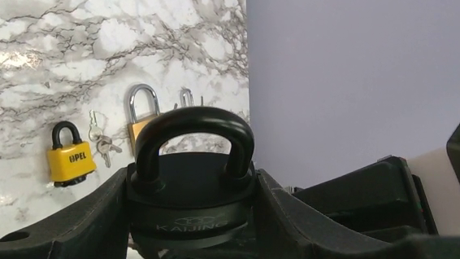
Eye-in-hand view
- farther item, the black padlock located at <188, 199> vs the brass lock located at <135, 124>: The brass lock
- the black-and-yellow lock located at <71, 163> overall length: 69mm
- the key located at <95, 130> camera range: 404mm
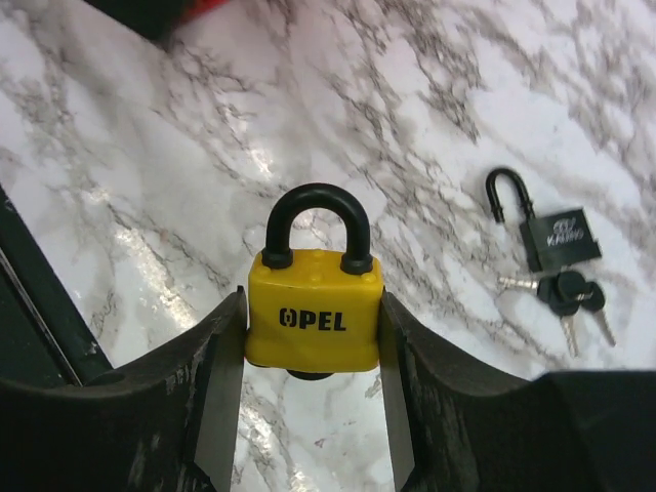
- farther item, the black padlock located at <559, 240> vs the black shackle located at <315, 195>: The black padlock
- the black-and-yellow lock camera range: 125mm
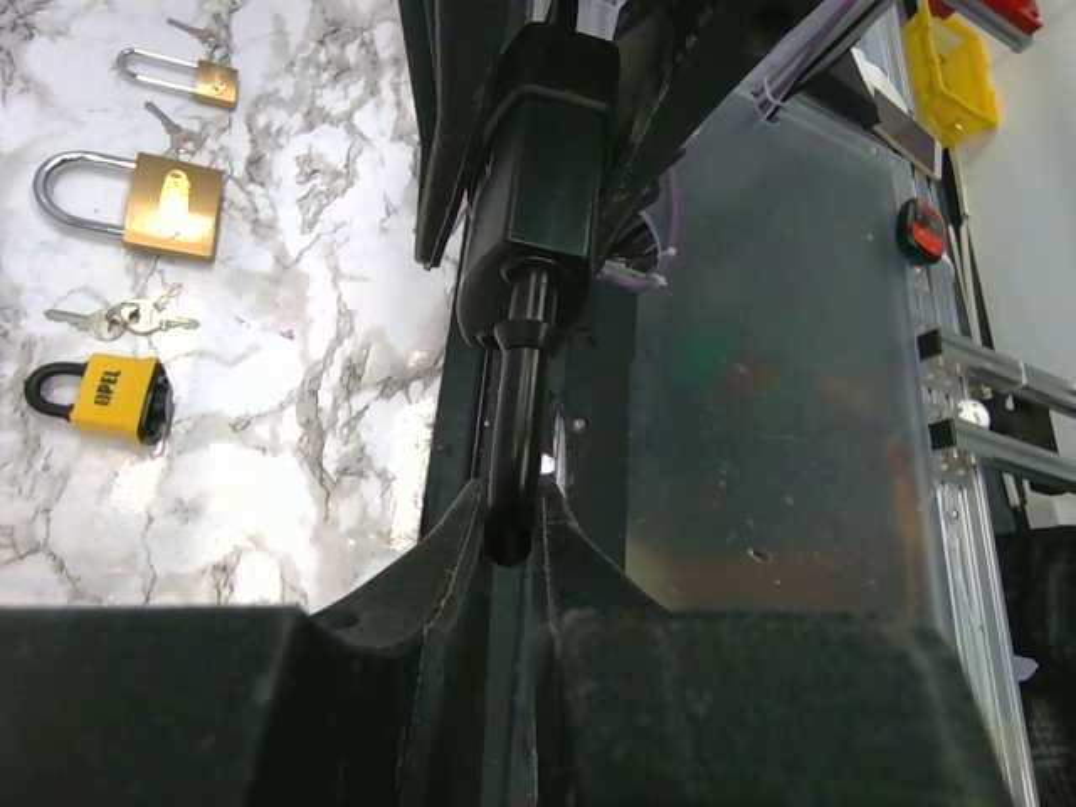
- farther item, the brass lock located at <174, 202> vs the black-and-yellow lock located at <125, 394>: The brass lock
